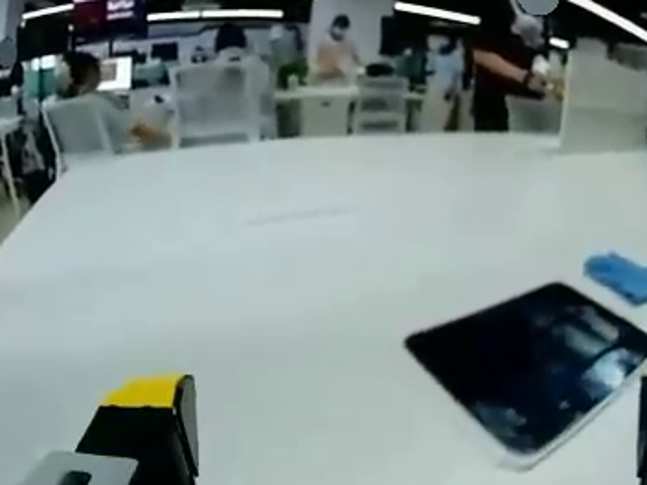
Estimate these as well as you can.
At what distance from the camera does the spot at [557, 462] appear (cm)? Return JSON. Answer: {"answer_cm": 20}
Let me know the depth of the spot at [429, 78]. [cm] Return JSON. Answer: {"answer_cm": 352}
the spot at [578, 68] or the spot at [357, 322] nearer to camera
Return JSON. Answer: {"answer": "spot at [357, 322]"}
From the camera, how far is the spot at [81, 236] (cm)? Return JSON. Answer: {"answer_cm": 55}
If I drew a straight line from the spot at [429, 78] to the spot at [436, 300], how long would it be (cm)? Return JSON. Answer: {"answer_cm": 366}
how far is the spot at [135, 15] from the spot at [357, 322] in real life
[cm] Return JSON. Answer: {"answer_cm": 287}
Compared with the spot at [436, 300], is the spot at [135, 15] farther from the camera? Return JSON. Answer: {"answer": true}
